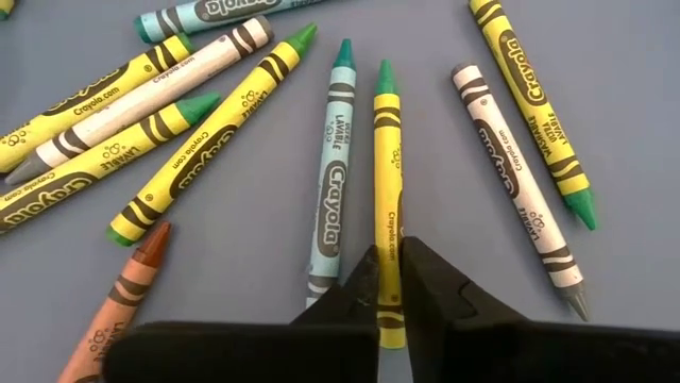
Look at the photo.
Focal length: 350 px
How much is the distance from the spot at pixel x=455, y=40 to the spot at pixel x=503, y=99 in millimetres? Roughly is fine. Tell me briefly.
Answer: About 27 mm.
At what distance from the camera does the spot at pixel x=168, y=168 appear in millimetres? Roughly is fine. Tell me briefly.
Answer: 102 mm, roughly.
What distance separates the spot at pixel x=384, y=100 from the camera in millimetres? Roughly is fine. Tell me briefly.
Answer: The spot at pixel x=384, y=100 sits about 109 mm away.
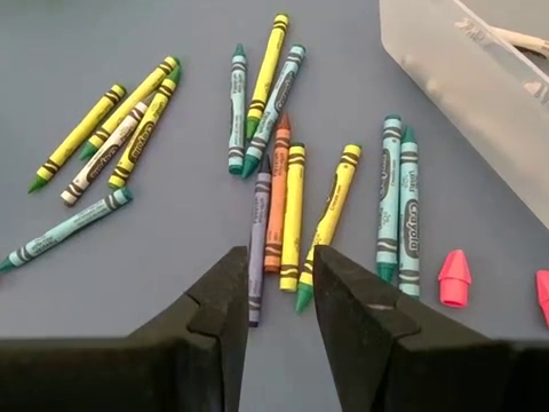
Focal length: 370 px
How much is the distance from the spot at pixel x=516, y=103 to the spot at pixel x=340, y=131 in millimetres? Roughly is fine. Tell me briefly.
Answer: About 84 mm.
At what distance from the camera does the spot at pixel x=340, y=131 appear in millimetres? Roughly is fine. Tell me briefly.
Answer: 211 mm, roughly.
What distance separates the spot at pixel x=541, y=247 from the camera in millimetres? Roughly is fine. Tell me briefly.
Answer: The spot at pixel x=541, y=247 sits about 176 mm away.
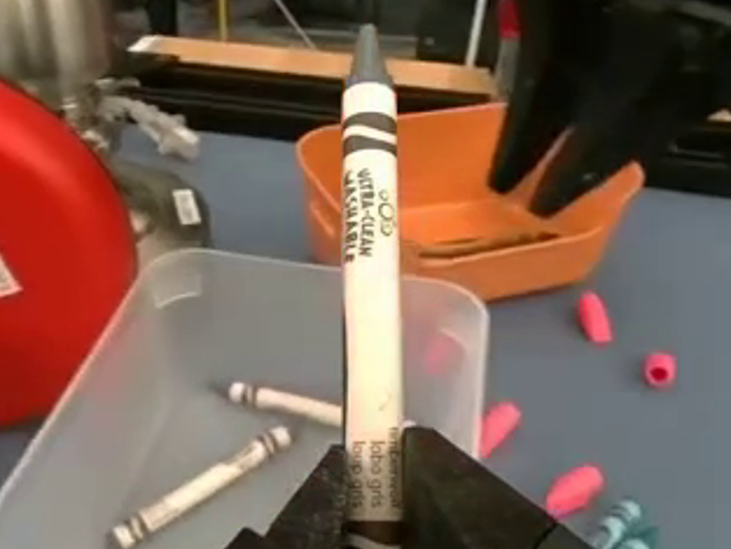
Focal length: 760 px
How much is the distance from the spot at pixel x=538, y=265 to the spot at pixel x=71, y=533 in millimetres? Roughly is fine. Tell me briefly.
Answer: About 243 mm.
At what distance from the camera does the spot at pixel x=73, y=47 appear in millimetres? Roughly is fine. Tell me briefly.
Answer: 302 mm, roughly.
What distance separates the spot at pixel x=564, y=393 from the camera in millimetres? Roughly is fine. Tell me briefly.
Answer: The spot at pixel x=564, y=393 sits about 336 mm away.
